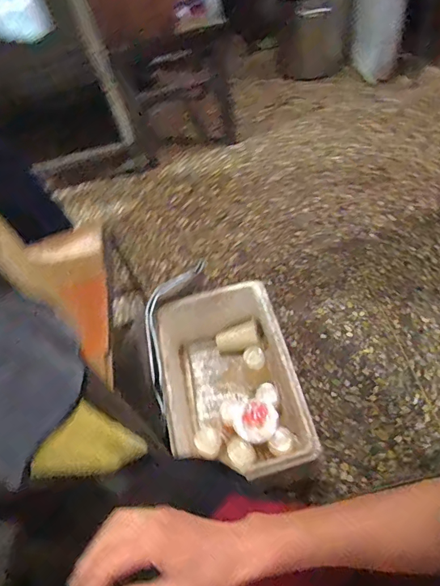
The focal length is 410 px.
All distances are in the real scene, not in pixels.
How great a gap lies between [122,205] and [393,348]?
3.661 feet

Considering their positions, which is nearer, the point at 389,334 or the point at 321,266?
the point at 389,334

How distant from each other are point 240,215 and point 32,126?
82.8 centimetres

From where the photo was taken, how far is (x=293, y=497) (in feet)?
3.09

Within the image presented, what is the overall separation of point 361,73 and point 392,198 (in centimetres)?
74.1

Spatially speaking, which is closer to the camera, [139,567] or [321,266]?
[139,567]

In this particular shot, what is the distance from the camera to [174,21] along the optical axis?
145.6 cm

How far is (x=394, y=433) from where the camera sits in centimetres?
99.6

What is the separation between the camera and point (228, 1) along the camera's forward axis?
6.656 feet

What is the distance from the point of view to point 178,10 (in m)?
1.42

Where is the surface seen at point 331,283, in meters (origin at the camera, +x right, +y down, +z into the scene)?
(0.340, -0.031, 1.254)

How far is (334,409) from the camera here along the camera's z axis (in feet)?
3.41

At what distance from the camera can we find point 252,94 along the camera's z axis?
1.77m

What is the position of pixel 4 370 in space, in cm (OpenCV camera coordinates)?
(-17.8, 6.3, 34.8)

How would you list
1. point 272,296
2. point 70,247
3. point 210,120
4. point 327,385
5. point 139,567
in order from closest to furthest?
point 139,567 < point 70,247 < point 327,385 < point 272,296 < point 210,120

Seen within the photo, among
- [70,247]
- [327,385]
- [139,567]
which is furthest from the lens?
[327,385]

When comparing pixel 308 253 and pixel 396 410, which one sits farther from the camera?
pixel 308 253

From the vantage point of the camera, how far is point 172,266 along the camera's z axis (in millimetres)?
1332

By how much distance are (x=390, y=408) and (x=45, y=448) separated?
864 mm

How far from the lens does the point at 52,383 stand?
39.1 centimetres

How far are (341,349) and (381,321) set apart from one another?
15.4cm

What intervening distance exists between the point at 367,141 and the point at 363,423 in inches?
44.07

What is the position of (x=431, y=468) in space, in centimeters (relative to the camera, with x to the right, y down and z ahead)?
(49.0, 40.5, 95.3)
